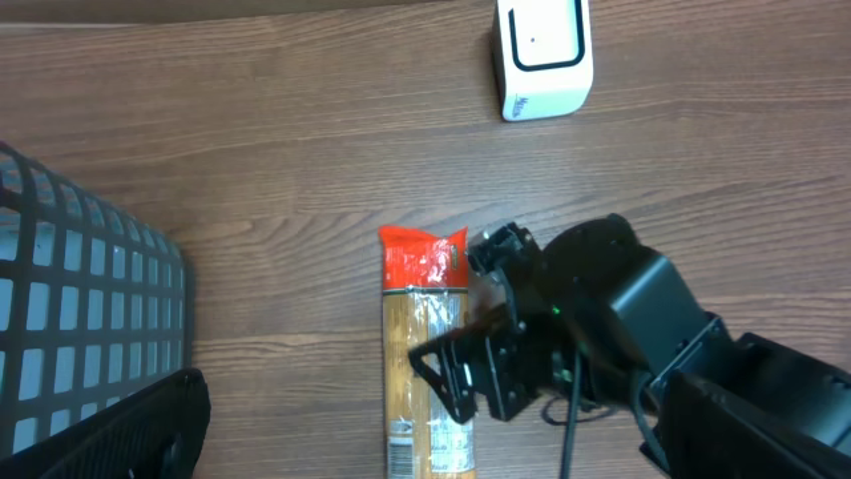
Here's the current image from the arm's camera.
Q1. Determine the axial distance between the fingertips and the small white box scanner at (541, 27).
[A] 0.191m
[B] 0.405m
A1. B

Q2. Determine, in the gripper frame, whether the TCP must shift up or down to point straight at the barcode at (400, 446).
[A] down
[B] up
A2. A

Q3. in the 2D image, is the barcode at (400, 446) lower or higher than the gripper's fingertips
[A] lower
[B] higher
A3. A

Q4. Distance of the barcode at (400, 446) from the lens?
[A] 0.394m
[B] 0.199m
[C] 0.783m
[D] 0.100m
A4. A

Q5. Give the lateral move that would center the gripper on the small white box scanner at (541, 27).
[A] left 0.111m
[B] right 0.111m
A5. B

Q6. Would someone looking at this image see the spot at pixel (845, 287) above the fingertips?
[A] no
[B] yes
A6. B

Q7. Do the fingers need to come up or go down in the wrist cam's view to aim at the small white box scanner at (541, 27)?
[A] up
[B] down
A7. A

